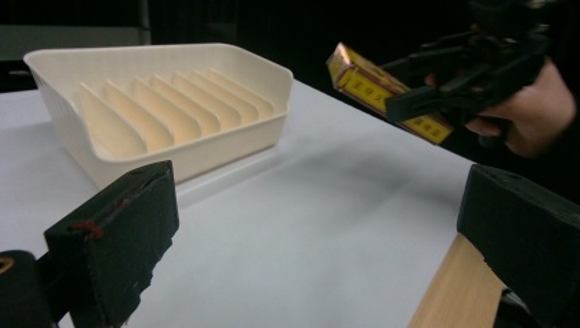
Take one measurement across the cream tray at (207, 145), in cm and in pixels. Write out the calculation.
Physical span ≈ 23.0 cm
Edge pixels: (53, 123), (287, 115)
Span in pixels = sqrt((287 - 53)^2 + (123 - 115)^2) = 234 px
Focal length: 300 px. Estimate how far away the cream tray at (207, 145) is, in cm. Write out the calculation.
Distance = focal length * physical span / span in pixels = 300 * 23.0 / 234 = 29.5 cm
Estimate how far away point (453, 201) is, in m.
0.367
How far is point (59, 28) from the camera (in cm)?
140.0
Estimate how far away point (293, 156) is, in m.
0.379
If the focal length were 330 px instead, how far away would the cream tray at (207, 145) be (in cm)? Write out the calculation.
Distance = focal length * physical span / span in pixels = 330 * 23.0 / 234 = 32.4 cm
